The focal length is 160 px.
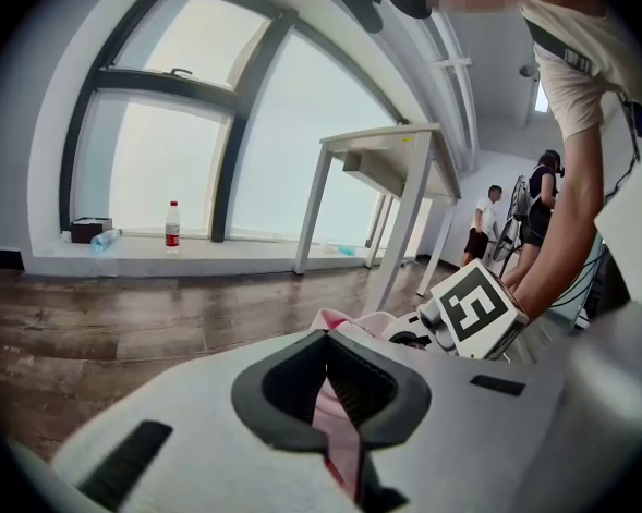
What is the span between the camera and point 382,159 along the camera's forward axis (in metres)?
0.750

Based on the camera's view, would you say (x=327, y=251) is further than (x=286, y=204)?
Yes

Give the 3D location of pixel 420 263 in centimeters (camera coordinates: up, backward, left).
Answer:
(-11.2, -240.0, -158.6)

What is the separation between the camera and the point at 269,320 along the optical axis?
21.05 inches

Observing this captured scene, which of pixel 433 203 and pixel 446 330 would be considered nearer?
pixel 446 330

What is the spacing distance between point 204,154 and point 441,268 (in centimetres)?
338.4

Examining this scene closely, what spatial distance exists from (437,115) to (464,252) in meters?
2.019

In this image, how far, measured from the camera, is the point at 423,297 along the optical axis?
1.058 metres

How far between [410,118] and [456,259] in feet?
8.662

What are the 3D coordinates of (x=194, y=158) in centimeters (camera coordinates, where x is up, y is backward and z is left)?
(53.7, -70.0, 70.2)

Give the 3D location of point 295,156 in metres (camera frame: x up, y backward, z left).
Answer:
(0.724, -1.072, 0.184)

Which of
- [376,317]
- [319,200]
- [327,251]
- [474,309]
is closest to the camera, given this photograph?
[474,309]

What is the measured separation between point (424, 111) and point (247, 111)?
6.155 ft

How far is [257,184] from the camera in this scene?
1000 mm

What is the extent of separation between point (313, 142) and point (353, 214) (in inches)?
32.76

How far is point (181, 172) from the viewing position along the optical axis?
27.02 inches

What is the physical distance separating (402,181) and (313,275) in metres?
0.883

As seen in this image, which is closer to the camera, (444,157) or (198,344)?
(198,344)

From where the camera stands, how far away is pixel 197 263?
629 mm

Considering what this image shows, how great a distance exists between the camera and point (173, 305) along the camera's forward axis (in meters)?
0.440

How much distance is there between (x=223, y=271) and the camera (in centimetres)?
71.8

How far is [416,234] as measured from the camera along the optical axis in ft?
7.814

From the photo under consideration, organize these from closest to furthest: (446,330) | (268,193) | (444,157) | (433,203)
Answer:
(446,330) < (444,157) < (268,193) < (433,203)
